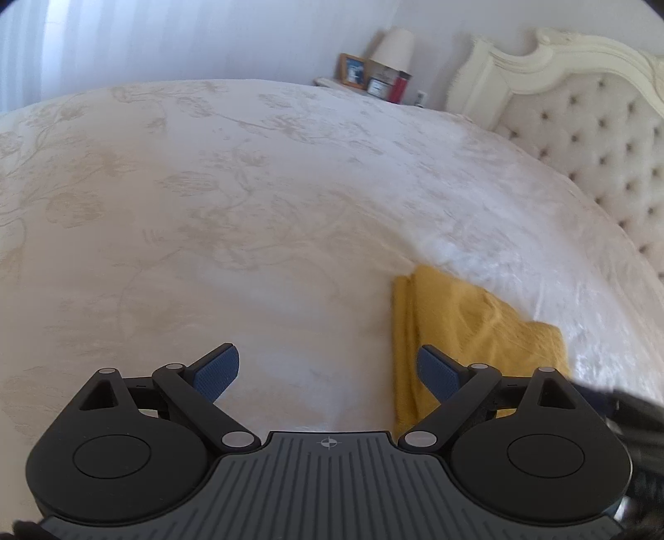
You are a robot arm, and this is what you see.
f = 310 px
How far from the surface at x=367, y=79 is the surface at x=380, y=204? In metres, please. 1.335m
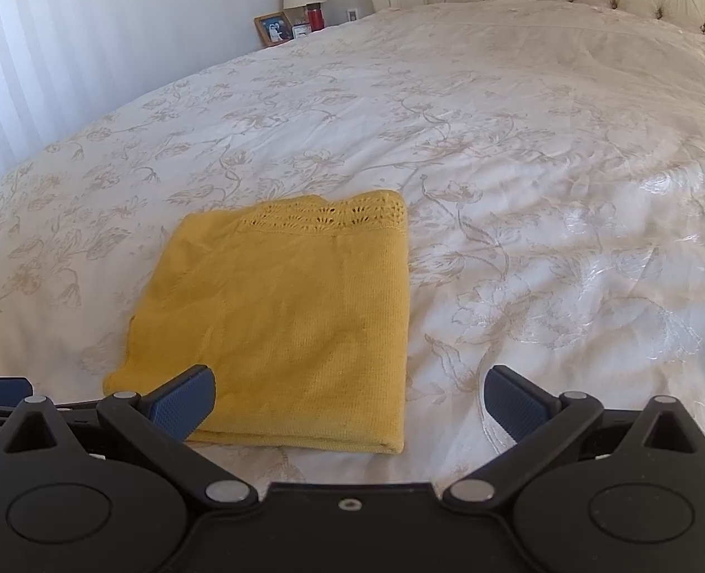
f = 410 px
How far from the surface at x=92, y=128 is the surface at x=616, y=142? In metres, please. 1.000m
